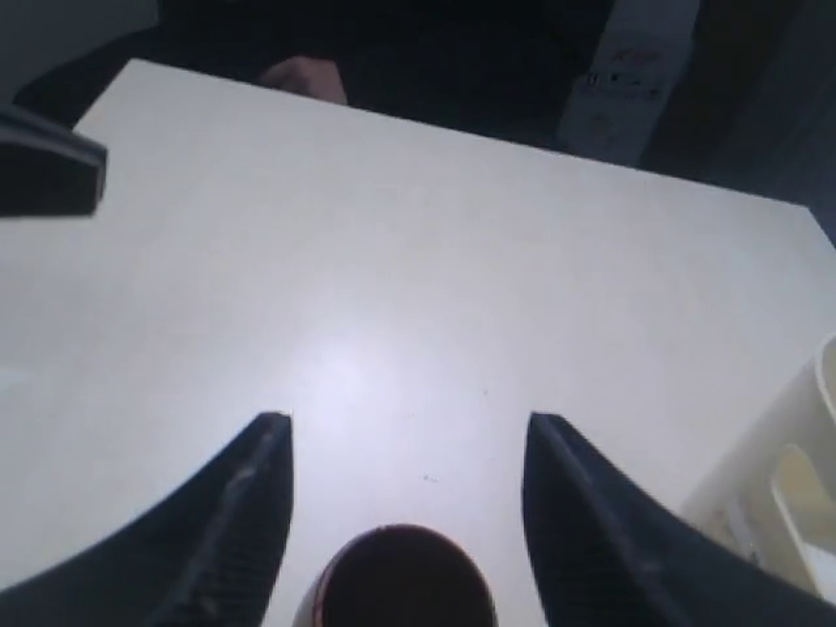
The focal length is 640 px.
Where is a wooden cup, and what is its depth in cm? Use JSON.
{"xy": [404, 583], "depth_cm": 26.9}
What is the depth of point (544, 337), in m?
0.458
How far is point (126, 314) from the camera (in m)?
0.393
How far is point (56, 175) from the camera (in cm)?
21.6
